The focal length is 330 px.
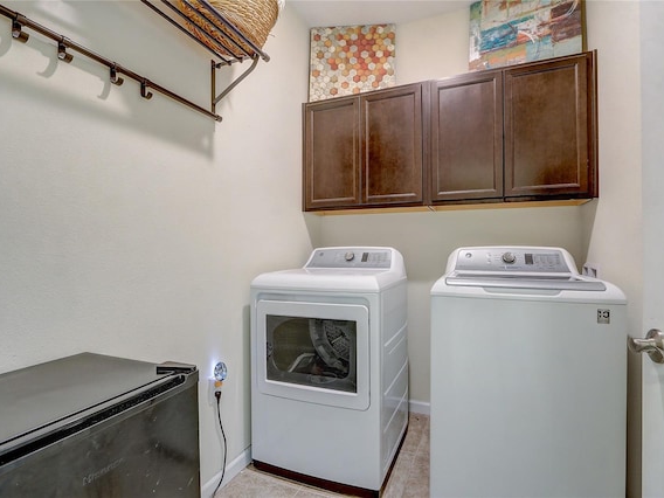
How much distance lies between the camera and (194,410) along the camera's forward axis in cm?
89

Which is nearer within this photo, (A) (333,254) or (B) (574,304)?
(B) (574,304)

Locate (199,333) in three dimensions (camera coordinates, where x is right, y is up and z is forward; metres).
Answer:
(-0.61, -0.39, 1.54)

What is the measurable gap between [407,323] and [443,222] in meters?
0.78

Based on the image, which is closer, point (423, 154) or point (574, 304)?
point (574, 304)

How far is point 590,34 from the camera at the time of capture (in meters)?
1.75

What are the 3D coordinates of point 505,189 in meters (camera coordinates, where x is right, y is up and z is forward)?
(1.01, 0.34, 1.86)

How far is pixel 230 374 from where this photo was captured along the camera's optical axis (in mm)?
1731

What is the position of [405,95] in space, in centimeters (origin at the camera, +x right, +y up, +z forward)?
(47, 98, 208)

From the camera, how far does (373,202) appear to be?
7.11 feet

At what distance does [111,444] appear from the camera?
26.6 inches

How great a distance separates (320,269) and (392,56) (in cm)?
164

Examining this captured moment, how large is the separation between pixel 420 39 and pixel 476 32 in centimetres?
41

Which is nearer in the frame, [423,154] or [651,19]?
[651,19]

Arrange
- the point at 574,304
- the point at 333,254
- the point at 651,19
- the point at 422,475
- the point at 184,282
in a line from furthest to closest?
the point at 333,254 > the point at 422,475 > the point at 184,282 > the point at 574,304 > the point at 651,19

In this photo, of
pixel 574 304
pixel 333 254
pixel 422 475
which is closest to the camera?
pixel 574 304

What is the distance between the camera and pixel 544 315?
1256 mm

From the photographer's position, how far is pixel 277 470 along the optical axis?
1.74 m

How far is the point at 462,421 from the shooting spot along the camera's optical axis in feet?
4.43

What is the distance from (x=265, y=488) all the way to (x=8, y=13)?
205 cm

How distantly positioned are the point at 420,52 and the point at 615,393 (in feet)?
7.75

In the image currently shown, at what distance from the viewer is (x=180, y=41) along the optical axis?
4.77 ft

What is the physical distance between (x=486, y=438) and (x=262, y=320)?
45.5 inches
